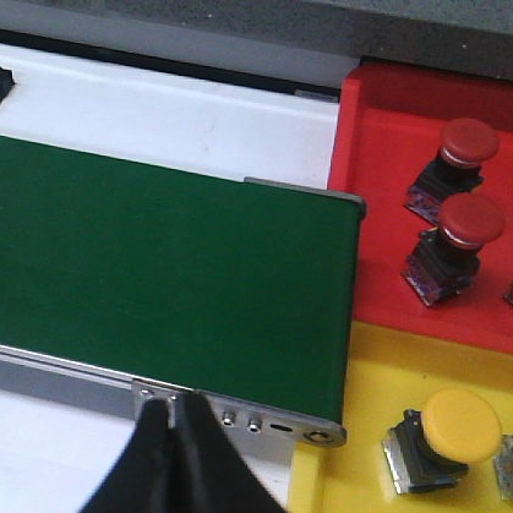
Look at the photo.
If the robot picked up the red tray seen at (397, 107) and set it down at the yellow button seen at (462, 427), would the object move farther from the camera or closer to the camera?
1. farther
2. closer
2

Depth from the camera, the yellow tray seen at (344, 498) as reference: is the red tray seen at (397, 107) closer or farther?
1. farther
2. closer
1

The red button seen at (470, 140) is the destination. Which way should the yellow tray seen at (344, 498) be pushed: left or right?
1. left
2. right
2

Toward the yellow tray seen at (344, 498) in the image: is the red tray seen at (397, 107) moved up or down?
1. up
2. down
2

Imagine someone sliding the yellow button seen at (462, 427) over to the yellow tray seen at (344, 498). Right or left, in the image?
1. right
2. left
2

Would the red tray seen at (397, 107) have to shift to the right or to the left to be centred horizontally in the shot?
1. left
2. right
1

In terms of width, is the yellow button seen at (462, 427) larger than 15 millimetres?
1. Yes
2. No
1

